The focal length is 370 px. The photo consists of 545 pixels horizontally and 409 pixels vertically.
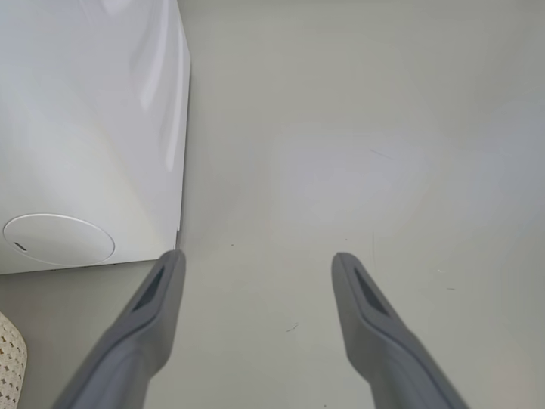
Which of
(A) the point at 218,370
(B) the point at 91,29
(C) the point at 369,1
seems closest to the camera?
(B) the point at 91,29

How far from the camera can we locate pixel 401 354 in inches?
2.95

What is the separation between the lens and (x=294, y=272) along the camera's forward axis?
1.380 feet

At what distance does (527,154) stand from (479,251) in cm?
17.7

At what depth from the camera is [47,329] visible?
38.9cm

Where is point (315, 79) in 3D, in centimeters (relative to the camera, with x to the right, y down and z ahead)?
(7.0, -20.7, 62.7)

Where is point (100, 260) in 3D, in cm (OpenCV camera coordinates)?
(-19.0, 6.2, 40.1)

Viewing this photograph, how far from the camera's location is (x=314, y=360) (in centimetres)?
36.6

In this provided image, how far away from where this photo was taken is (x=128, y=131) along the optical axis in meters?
0.297

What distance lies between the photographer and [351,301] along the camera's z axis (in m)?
0.090

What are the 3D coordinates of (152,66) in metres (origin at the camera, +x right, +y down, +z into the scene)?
(-0.130, -0.148, 0.392)

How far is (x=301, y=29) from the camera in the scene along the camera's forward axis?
2.380 ft

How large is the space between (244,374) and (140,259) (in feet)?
0.536

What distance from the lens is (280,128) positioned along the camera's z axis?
56.2 centimetres

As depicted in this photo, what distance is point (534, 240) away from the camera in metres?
0.433

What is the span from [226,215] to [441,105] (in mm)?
363

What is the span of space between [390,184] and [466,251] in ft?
0.380

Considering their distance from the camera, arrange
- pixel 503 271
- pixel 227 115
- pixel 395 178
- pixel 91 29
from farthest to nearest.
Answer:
1. pixel 227 115
2. pixel 395 178
3. pixel 503 271
4. pixel 91 29

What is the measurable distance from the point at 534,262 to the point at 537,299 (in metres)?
0.043

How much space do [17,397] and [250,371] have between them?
0.228m

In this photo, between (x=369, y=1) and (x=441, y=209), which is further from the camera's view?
(x=369, y=1)

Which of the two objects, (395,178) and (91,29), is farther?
(395,178)

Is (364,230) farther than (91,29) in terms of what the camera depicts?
Yes
